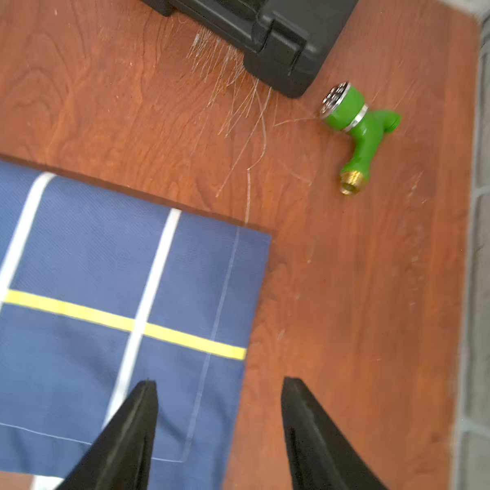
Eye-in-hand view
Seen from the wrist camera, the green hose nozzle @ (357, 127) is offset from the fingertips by 5.4 in right.
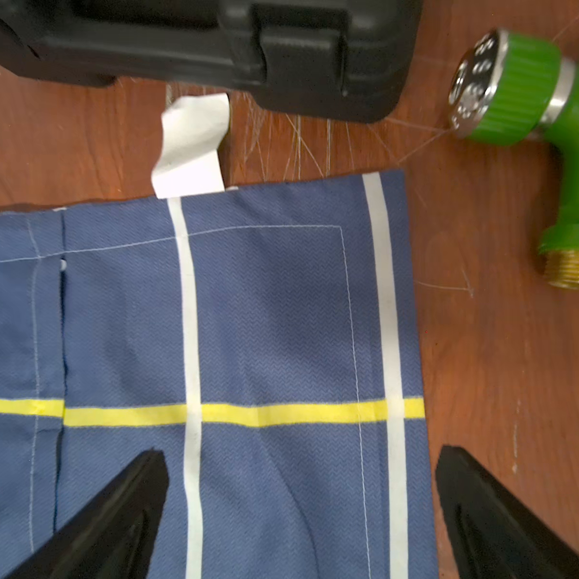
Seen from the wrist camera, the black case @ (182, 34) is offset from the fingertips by 2.3 in left.
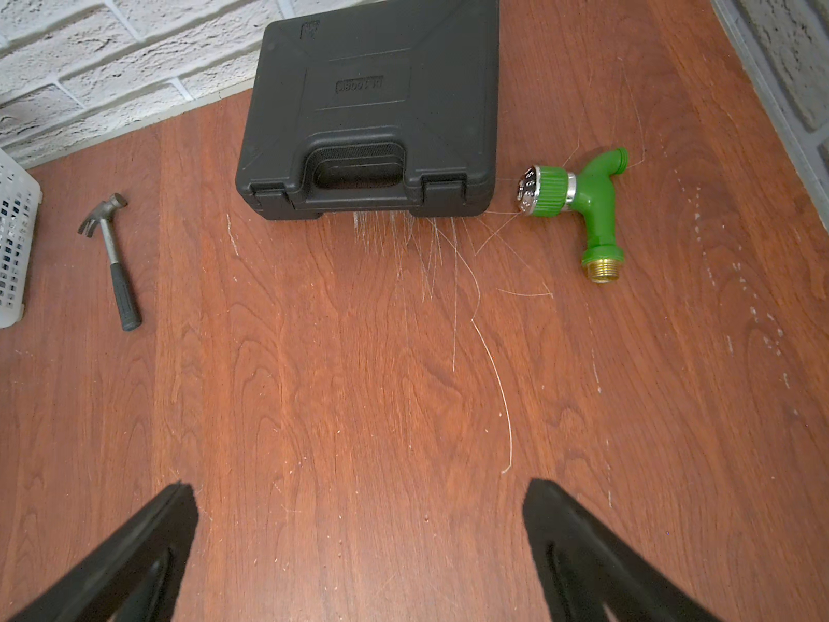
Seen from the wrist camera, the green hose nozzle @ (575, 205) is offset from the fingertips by 6.9 in right.
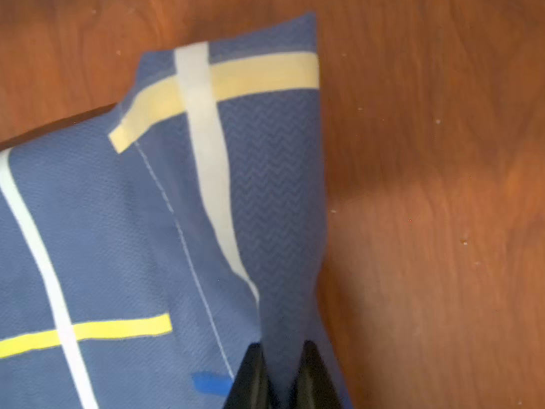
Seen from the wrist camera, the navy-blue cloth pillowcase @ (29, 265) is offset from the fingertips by 5.2 in left.
